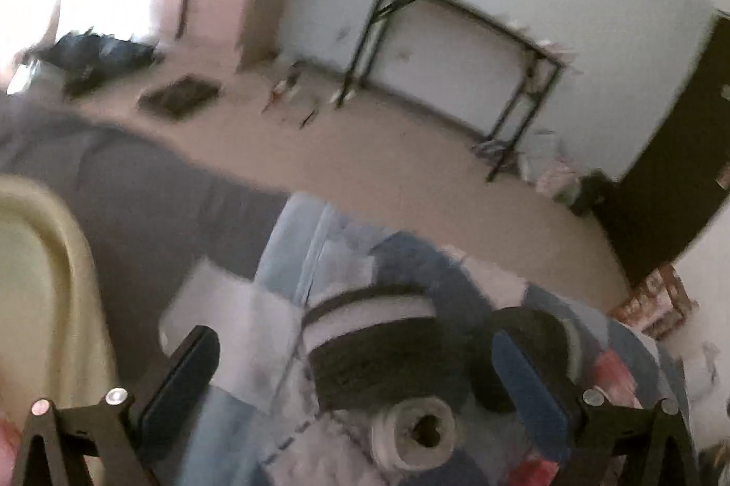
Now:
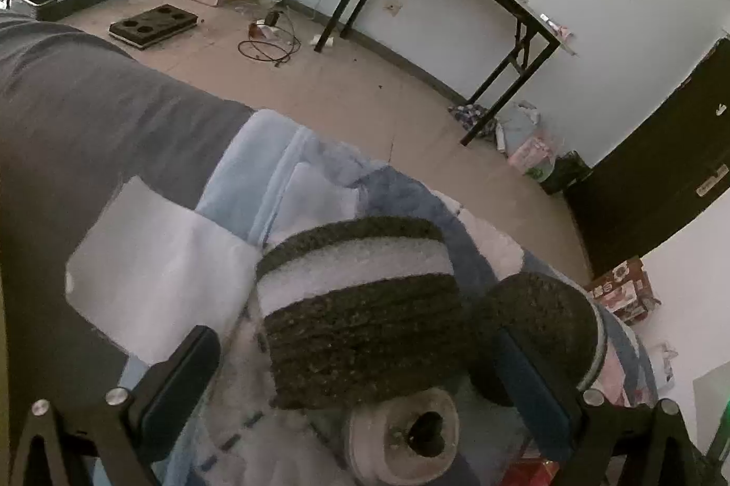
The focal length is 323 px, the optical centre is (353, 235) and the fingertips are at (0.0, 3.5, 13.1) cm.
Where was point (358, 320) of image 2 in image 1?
[364, 348]
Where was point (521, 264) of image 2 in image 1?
[522, 297]
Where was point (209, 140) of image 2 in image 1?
[255, 225]
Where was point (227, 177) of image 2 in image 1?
[273, 257]
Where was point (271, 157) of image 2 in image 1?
[305, 238]
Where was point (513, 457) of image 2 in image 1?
[519, 456]
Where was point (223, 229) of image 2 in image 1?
[275, 295]
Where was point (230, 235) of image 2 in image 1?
[280, 300]
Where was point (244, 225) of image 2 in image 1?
[290, 291]
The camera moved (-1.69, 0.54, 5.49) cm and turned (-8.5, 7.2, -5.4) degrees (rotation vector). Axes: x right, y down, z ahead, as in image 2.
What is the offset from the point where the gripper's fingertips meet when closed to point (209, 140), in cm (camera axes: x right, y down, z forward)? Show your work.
Same point in image 1: (255, 225)
Lens distortion: too large to triangulate
Estimated depth: about 16.2 cm
Right of the camera: about -8.0 cm
Down from the camera: about -5.3 cm
From the fingertips = (right, down, depth) - fingertips = (-8.0, -5.3, 16.2) - (0.0, 3.5, 13.1) = (-8.0, -8.8, 3.1) cm
Between the fingers? no
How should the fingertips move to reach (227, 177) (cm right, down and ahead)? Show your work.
Same point in image 1: (273, 257)
Lens distortion: too large to triangulate
Estimated depth: about 15.1 cm
Right of the camera: about -6.3 cm
Down from the camera: about -2.9 cm
From the fingertips = (right, down, depth) - fingertips = (-6.3, -2.9, 15.1) - (0.0, 3.5, 13.1) = (-6.3, -6.4, 2.0) cm
Between the fingers? no
